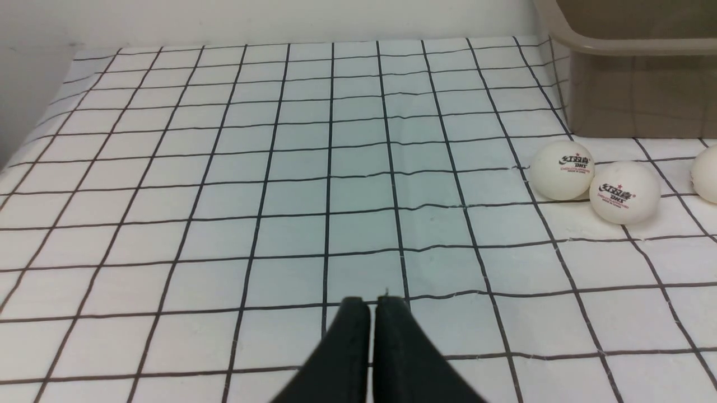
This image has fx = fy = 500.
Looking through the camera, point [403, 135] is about 41 cm away.
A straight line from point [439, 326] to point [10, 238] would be 28 cm long.
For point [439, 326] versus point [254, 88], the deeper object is point [254, 88].
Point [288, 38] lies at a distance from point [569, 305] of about 41 cm.
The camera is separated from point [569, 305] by 28 cm.
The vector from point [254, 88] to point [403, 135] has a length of 16 cm.
